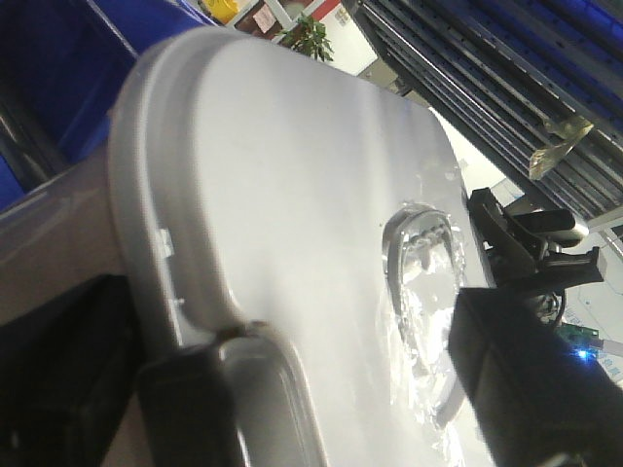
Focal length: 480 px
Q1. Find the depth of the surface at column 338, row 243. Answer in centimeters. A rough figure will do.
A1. 14 cm

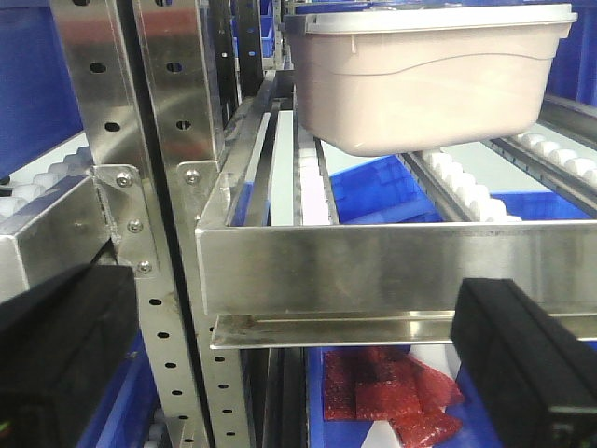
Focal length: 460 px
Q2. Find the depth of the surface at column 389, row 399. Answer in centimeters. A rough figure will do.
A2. 80 cm

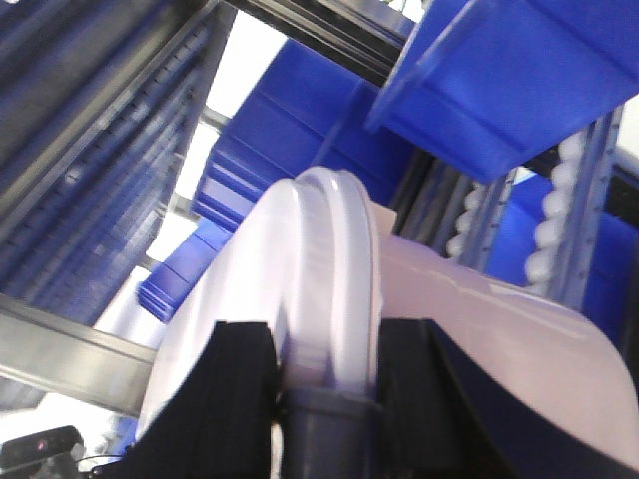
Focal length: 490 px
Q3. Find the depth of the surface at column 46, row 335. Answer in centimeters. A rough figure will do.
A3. 45 cm

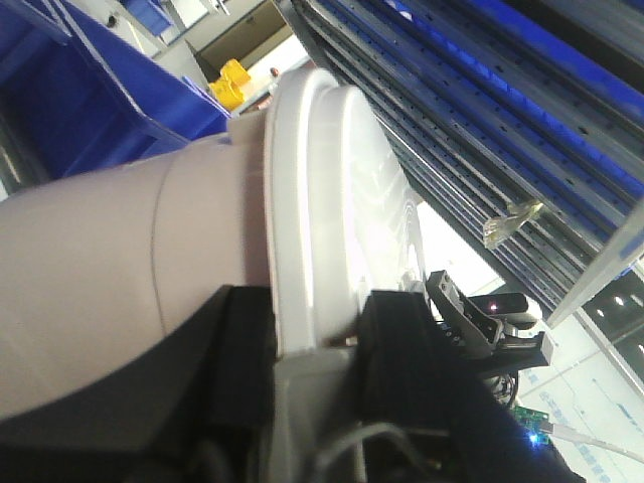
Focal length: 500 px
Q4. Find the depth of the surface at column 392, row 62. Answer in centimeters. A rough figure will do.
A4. 86 cm

